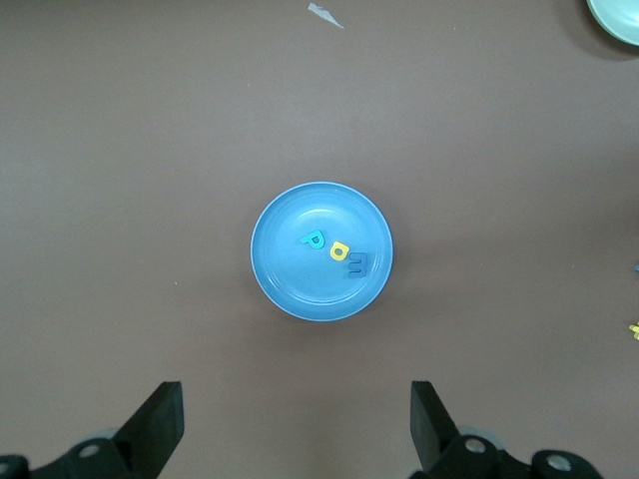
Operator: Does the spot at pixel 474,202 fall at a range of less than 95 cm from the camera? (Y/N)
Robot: Y.
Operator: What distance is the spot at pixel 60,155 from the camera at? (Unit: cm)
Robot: 54.6 cm.
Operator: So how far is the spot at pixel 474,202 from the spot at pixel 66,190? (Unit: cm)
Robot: 58.6 cm.
